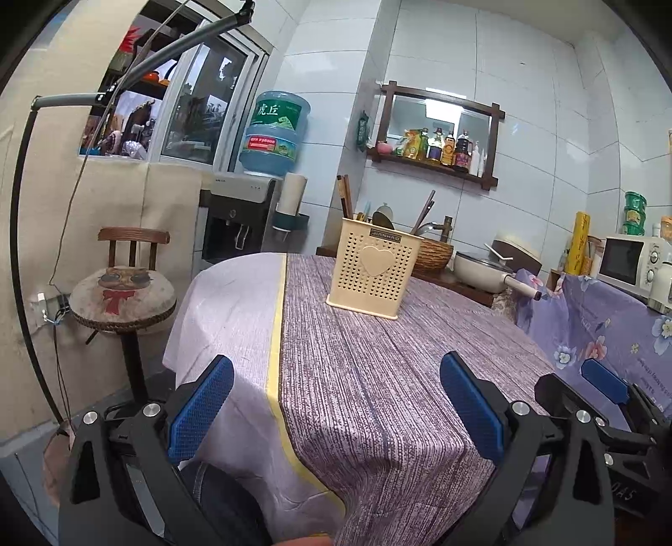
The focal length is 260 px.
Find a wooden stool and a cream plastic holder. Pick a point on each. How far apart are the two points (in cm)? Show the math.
Wooden stool: at (122, 300), depth ~ 43.7 cm
Cream plastic holder: at (374, 258), depth ~ 42.3 cm
Difference in the image plane ~ 55.8 cm
Depth difference = 43.7 - 42.3 = 1.4 cm
Straight-line distance = sqrt(difference in the image plane**2 + depth difference**2) = sqrt(55.8**2 + 1.4**2) = 55.8 cm
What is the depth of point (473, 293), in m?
0.933
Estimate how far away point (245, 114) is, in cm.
102.4
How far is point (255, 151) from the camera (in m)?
0.930
